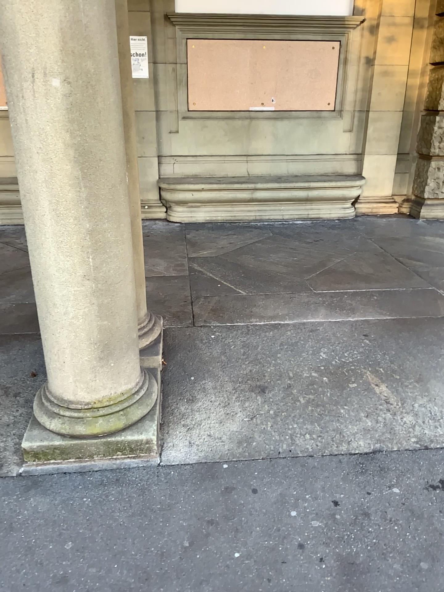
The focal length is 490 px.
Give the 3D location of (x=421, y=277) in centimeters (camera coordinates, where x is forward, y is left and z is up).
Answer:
(414, -169, 10)

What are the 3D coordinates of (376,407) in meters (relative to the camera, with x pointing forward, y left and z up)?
(2.50, -0.80, -0.60)

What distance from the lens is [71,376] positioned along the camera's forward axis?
2.09 meters

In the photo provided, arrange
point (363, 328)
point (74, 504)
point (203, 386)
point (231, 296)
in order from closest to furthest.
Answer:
point (74, 504), point (203, 386), point (363, 328), point (231, 296)

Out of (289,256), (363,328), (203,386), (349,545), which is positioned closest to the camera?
(349,545)

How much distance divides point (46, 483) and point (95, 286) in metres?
0.85

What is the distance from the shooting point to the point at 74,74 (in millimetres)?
1652

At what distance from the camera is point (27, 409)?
2523 mm

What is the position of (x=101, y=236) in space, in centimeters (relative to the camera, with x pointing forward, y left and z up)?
(190, 46, 21)

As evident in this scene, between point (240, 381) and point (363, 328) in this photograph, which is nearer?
point (240, 381)

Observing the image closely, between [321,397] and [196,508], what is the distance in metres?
0.96

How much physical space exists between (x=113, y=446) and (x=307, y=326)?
166 centimetres

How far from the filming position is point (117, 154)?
187 cm

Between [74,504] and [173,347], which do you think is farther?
[173,347]

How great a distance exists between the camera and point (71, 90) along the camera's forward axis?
5.47 feet

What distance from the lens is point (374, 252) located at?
15.7 feet

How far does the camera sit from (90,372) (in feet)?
6.83

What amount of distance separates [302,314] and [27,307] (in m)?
2.01

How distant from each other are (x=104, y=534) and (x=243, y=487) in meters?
0.56

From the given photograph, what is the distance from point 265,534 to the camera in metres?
1.80

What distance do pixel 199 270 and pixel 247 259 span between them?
543 mm

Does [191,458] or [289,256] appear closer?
[191,458]

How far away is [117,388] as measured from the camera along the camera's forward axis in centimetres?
216
